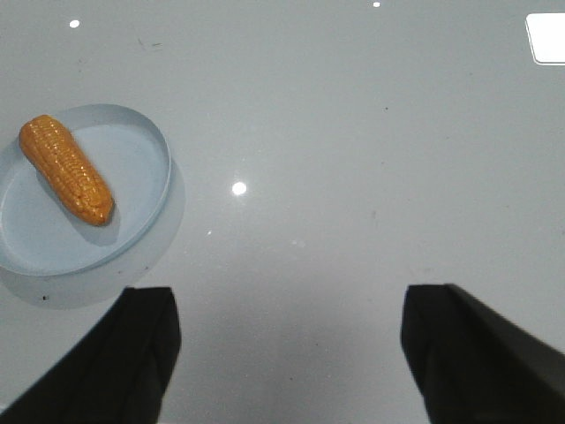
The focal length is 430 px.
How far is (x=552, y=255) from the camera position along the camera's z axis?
13.45 inches

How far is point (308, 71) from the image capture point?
46.6 centimetres

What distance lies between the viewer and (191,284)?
36.2 centimetres

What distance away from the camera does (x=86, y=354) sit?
8.3 centimetres

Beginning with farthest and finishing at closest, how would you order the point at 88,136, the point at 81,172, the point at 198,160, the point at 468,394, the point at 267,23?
1. the point at 267,23
2. the point at 88,136
3. the point at 198,160
4. the point at 81,172
5. the point at 468,394

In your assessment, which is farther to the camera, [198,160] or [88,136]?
[88,136]

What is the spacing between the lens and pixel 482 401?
0.241ft

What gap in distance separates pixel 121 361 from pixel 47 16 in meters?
0.616

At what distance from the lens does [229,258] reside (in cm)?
37.0

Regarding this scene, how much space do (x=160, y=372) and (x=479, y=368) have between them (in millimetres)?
64

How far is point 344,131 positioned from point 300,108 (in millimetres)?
54

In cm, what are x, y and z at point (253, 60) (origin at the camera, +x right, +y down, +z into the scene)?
(-2.9, -15.7, 48.3)

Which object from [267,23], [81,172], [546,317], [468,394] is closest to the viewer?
[468,394]

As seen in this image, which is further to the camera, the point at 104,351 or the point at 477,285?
the point at 477,285

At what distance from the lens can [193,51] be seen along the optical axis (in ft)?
1.645

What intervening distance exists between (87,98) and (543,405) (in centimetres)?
50.7

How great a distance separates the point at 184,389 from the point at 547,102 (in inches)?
16.04

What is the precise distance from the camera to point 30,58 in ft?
1.730

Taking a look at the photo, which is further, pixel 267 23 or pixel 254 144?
pixel 267 23

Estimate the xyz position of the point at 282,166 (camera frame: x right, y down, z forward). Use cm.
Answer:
(0.2, -3.3, 41.0)

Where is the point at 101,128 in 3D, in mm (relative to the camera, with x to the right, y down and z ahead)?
(-187, -77, 458)

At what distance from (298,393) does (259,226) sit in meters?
0.138

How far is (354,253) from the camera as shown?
0.360 meters
